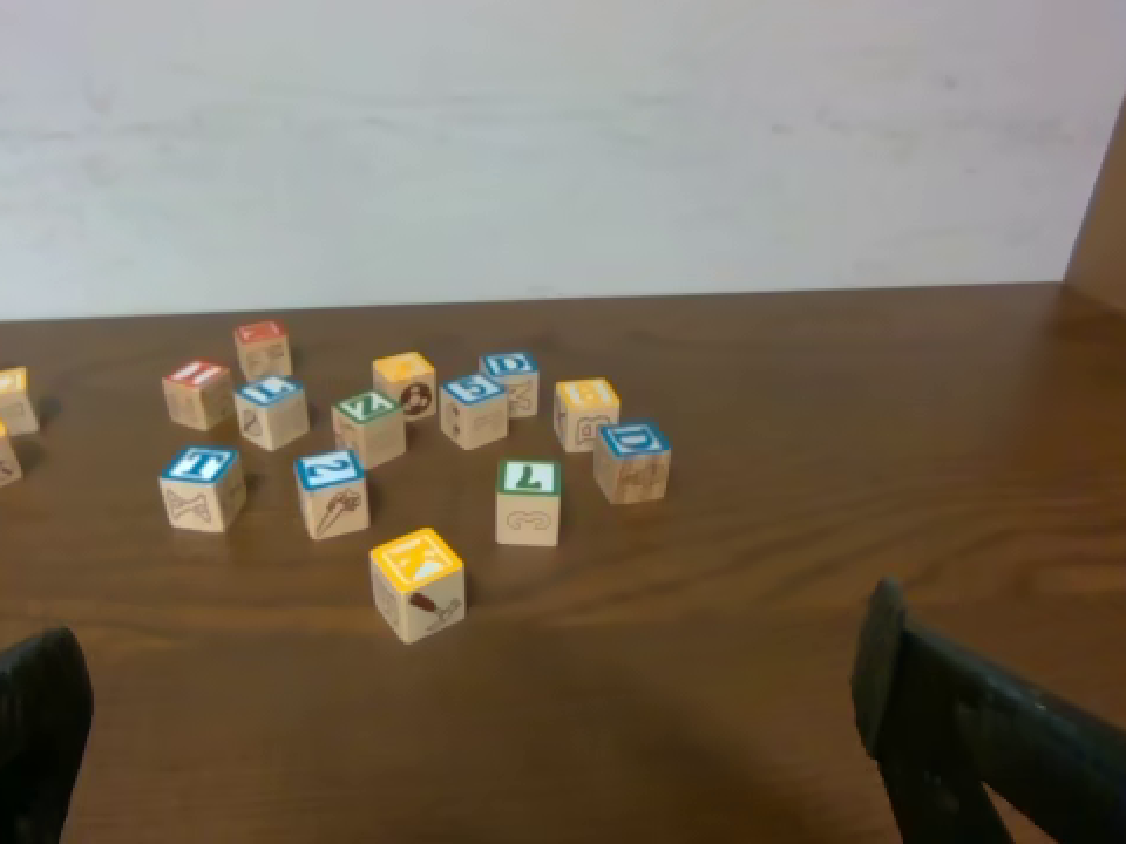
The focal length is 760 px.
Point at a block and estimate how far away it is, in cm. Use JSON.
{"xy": [416, 563], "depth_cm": 30.9}
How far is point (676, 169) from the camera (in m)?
0.58
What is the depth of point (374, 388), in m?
0.46
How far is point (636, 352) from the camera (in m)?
0.54
